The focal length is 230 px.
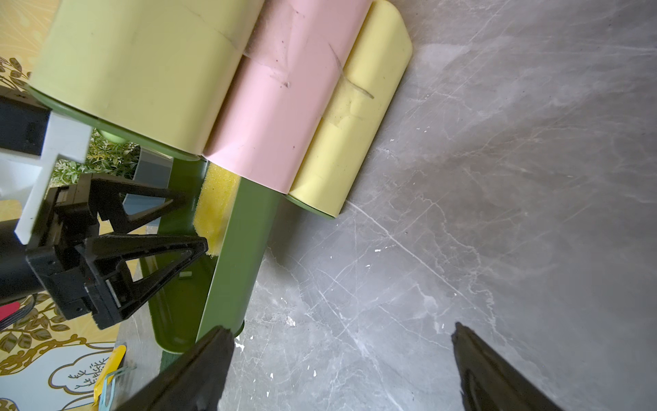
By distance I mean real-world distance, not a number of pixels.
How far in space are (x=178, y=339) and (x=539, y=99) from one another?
13.64 inches

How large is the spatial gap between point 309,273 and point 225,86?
0.635ft

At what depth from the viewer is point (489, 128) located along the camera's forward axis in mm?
199

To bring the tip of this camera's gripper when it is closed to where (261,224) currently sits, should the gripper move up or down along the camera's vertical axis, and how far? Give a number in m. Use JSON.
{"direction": "up", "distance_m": 0.038}

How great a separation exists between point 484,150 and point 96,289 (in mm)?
310

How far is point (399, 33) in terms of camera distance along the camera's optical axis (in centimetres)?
22.9

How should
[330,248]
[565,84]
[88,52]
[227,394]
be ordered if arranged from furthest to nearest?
[227,394] > [330,248] > [565,84] > [88,52]

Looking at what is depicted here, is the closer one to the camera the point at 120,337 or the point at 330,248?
the point at 330,248

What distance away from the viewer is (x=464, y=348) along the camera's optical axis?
8.2 centimetres

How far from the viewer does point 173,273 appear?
0.189 metres

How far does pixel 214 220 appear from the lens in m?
0.252

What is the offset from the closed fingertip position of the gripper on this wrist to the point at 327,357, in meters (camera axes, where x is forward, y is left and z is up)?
(0.133, 0.009, -0.088)

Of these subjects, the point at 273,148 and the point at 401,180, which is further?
the point at 401,180

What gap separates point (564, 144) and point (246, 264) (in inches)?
9.89

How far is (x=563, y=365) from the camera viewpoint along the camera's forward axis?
13.8cm

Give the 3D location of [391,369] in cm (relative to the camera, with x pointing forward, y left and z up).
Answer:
(19.2, -4.7, -12.5)

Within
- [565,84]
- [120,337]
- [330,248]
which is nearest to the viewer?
[565,84]

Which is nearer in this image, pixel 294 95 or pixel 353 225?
pixel 294 95

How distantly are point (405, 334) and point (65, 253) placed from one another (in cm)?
26.2

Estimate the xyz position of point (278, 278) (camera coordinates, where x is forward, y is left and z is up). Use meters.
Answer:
(0.298, 0.073, -0.086)

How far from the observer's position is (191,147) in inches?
5.35

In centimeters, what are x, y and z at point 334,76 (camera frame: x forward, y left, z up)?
(20.7, 0.1, 10.9)

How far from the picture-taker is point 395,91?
0.271 m

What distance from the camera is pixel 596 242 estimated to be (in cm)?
14.4

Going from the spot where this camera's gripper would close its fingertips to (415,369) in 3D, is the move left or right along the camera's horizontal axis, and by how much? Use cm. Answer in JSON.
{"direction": "right", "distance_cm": 6.2}

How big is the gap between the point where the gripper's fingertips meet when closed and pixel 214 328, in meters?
0.049

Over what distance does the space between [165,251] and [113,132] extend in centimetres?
9.5
